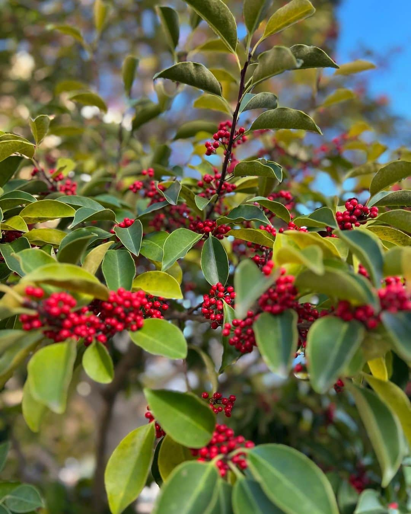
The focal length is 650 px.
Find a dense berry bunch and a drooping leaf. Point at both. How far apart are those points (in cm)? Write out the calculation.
Dense berry bunch: pixel (224, 449), depth ≈ 45.6 cm
Drooping leaf: pixel (331, 349), depth ≈ 42.1 cm
Gap in the image plane ≈ 10.1 cm
Depth gap = 45.6 - 42.1 = 3.5 cm
Total distance = sqrt(gap in the image plane^2 + depth gap^2) = sqrt(10.1^2 + 3.5^2) = 10.7 cm
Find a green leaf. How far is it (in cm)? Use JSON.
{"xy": [380, 431], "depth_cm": 42.8}
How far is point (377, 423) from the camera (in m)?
0.43
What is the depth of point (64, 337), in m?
0.46
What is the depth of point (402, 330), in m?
0.41
